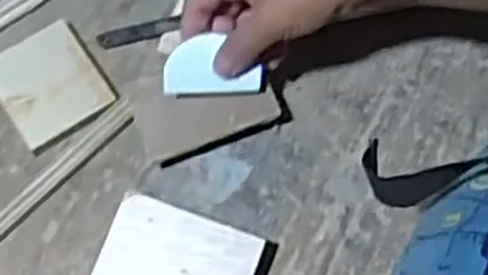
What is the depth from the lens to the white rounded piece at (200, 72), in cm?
56.3
